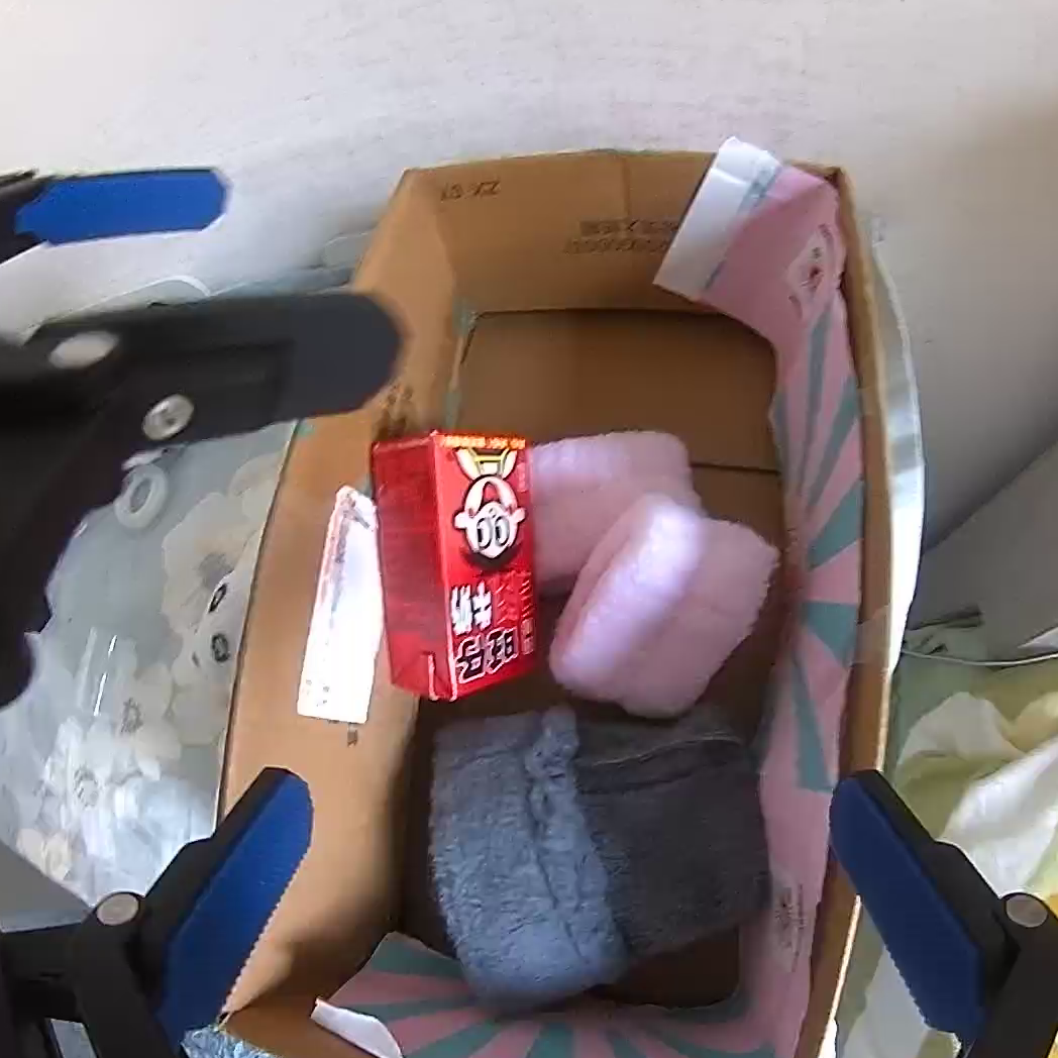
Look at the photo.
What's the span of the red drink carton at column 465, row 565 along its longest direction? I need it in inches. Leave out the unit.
3.4

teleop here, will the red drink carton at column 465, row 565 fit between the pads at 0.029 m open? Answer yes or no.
No

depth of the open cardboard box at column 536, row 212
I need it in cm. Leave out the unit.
22.2

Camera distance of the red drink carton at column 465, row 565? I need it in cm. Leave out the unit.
19.7

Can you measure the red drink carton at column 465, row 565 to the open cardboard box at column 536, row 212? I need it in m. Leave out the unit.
0.154

